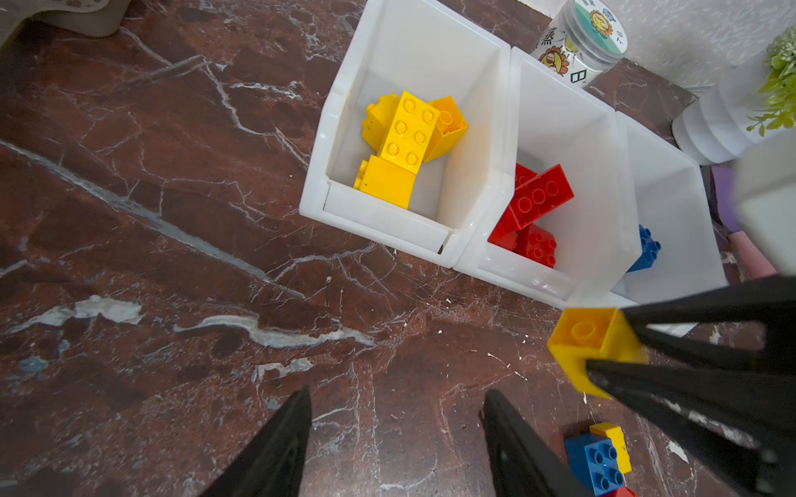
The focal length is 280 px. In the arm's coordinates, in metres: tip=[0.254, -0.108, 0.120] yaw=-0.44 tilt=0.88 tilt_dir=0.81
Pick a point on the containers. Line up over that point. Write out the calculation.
Containers: at (512, 129)
Where the gripper would land: (338, 381)
Gap right in the picture ≈ 0.103 m
Gap up in the picture ≈ 0.164 m
Picture right, in the arm's axes = (cos(yaw), sin(yaw)) = (cos(-0.44), sin(-0.44)) = (0.905, -0.426)
Picture up, in the arm's axes = (-sin(yaw), cos(yaw)) = (0.426, 0.905)
Move = gap right × picture right + gap up × picture up = 0.103 × (0.905, -0.426) + 0.164 × (0.426, 0.905) = (0.163, 0.105) m
New position = tip + move = (0.254, -0.108) + (0.163, 0.105) = (0.417, -0.003) m
Length of the move = √(0.163² + 0.105²) = 0.194 m
Lined up to begin with (within 0.02 m)? 0.194 ≥ 0.02, so no
